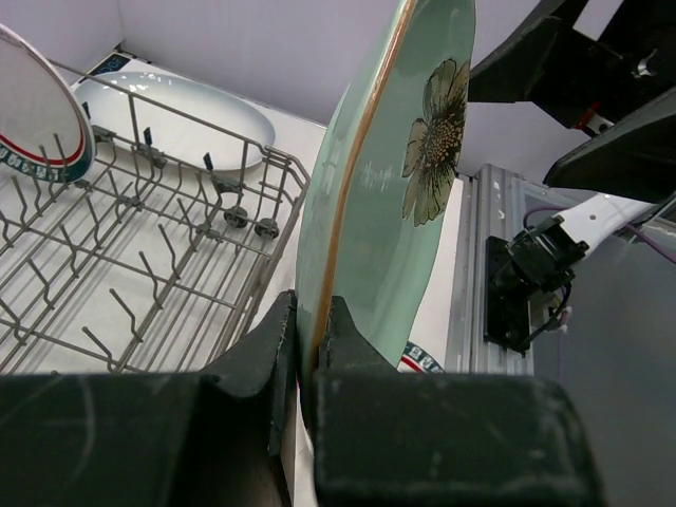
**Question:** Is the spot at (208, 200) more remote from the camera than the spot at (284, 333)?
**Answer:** yes

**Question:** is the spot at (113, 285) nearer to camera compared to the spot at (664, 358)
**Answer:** yes

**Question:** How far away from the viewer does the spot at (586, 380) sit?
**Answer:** 606mm

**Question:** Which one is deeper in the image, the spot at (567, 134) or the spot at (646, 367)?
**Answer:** the spot at (567, 134)

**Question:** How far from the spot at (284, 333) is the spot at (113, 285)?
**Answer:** 468mm

